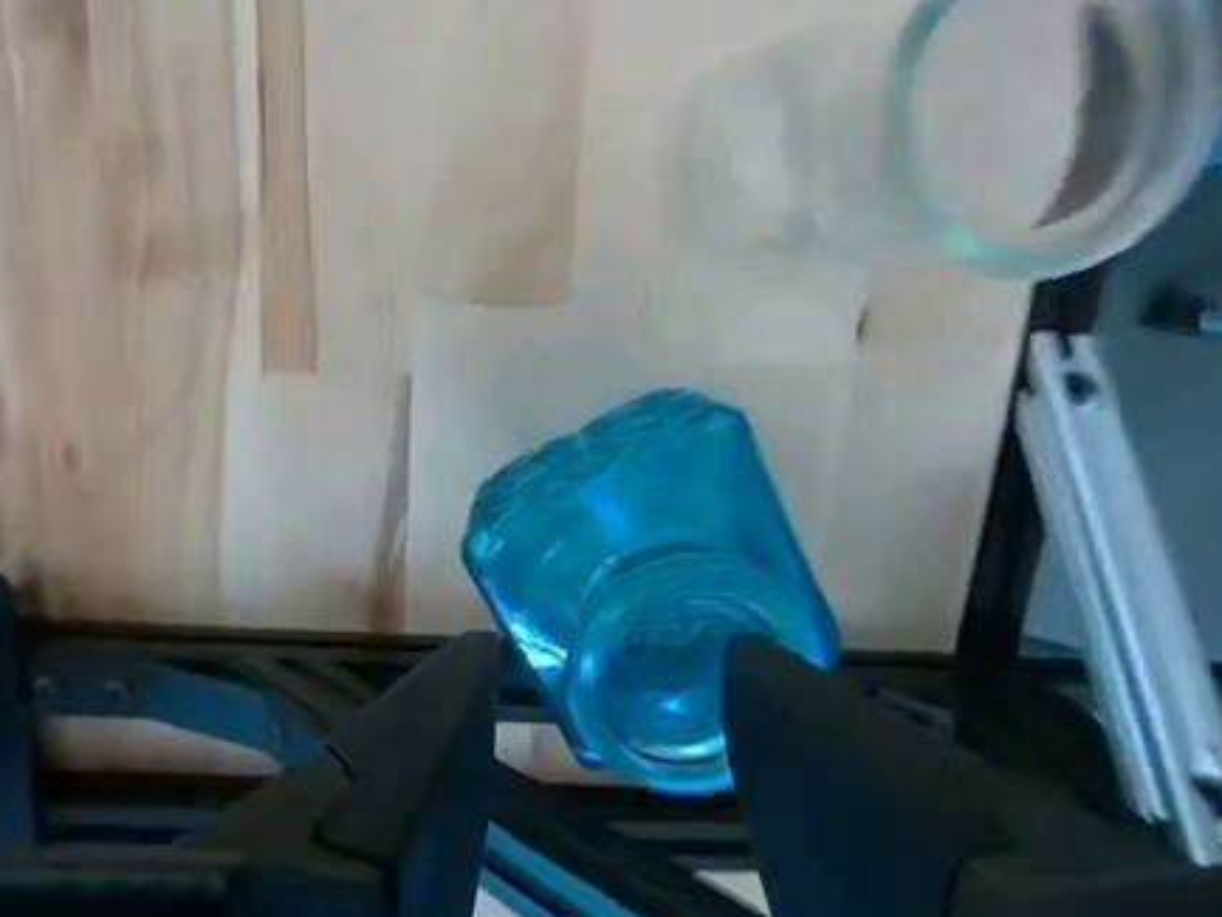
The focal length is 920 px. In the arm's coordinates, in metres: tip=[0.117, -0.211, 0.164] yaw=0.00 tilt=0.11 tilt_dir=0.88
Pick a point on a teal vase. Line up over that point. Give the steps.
Teal vase: at (636, 599)
Going straight down, the gripper lands at: (567, 520)
Error right in the picture: about 0.011 m
Error up in the picture: about -0.010 m
Picture right, in the arm's axes = (cos(yaw), sin(yaw)) = (cos(0.00), sin(0.00)) = (1.000, 0.000)
Picture up, in the arm's axes = (-sin(yaw), cos(yaw)) = (0.000, 1.000)
Move = error right * picture right + error up * picture up = 0.011 * (1.000, 0.000) + (-0.010) * (0.000, 1.000) = (0.011, -0.010) m
Goal = tip + move = (0.117, -0.211) + (0.011, -0.010) = (0.128, -0.221) m
Length of the move = sqrt(0.011^2 + (-0.010)^2) = 0.015 m
Already lined up (within 0.02 m)? 0.015 < 0.02, so yes
